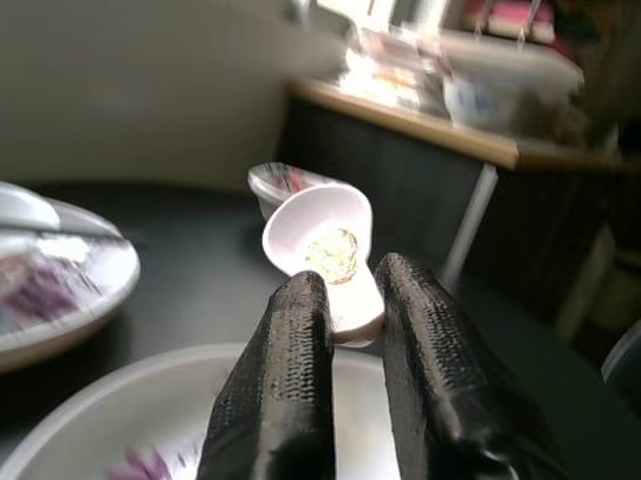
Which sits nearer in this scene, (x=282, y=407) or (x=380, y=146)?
(x=282, y=407)

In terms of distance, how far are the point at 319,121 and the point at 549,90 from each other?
1.163 feet

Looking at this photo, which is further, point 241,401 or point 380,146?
point 380,146

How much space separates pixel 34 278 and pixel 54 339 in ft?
0.24

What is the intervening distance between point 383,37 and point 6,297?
685mm

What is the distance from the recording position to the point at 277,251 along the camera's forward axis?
0.15 m

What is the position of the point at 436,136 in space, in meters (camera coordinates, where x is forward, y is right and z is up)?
(0.648, 0.156, 0.138)

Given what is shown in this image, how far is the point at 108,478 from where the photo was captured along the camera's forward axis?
0.608ft

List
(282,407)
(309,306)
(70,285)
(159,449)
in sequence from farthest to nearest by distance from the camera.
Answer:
(70,285) > (159,449) > (309,306) > (282,407)

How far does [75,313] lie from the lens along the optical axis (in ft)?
0.86

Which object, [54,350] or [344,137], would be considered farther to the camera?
[344,137]

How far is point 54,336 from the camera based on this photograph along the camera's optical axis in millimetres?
250

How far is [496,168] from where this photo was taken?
610 millimetres

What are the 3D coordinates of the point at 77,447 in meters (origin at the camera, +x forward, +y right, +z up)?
(0.184, -0.095, -0.081)

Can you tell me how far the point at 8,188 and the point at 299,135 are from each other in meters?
0.52

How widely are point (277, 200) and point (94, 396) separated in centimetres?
34.6

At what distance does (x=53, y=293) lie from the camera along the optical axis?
0.29m

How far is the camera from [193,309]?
351 mm

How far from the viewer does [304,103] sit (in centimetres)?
81.5

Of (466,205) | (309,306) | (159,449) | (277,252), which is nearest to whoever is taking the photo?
(309,306)

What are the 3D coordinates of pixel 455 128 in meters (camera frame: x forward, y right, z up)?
(0.640, 0.179, 0.148)

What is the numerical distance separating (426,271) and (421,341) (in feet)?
0.08

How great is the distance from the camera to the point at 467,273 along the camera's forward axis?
23.81 inches
